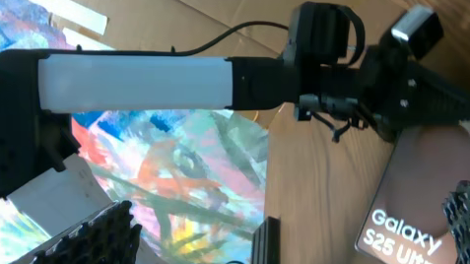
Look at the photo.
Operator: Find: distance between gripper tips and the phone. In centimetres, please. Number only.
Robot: 23.9
